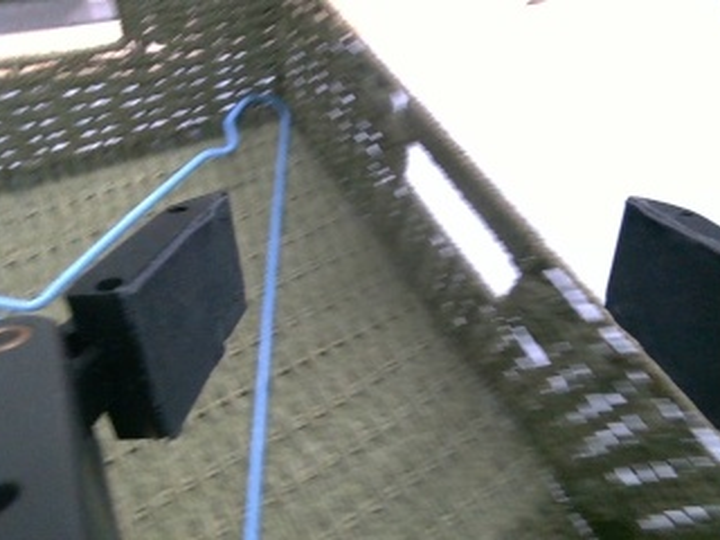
How far does the point at [232, 172] sit from the point at [32, 95]?
a: 4.3 inches
b: 8.5 inches
Answer: a
Which of the point at [581, 293] or the point at [46, 352] is the shorter distance from the camera?
a: the point at [581, 293]
b: the point at [46, 352]
Answer: b
is the point at [640, 43] closer than 9 inches to the camera
a: No
b: Yes
Answer: a
What's the extra depth of the point at [392, 30] beyond the point at [32, 95]?
a: 39.5 inches
b: 22.4 inches
c: 12.7 inches
d: 7.2 inches
Answer: d
is the point at [232, 172] behind the point at [338, 374] depth-wise
a: No
b: Yes
Answer: b
